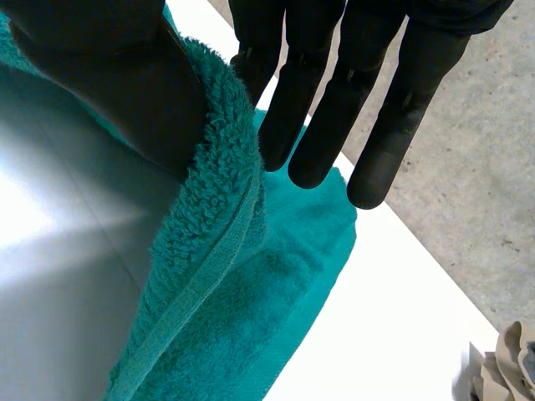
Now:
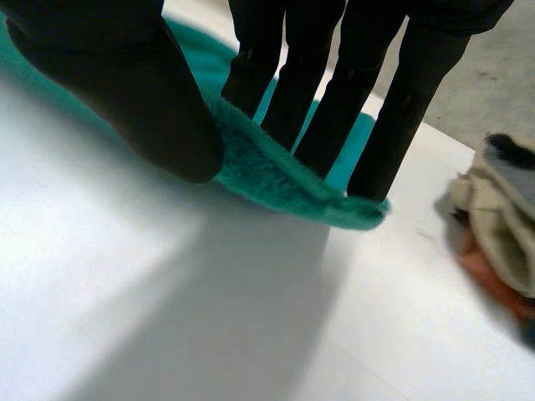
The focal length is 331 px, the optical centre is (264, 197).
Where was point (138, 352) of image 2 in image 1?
out of view
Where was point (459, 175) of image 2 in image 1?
[470, 344]
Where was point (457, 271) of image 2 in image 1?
out of view
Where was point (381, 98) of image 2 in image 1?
[403, 224]
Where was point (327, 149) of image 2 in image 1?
moved
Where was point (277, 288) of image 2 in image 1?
out of view
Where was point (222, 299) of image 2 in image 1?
out of view
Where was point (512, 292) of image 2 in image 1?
out of view
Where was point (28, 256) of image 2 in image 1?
out of view
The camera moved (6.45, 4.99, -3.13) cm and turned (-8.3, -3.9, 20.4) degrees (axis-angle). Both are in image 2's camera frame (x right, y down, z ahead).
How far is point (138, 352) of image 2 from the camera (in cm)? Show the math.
Match in image 1: out of view, so can't triangulate
Depth ~ 13.4 cm
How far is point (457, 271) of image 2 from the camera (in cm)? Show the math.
Match in image 1: out of view, so can't triangulate
Depth ~ 25.4 cm
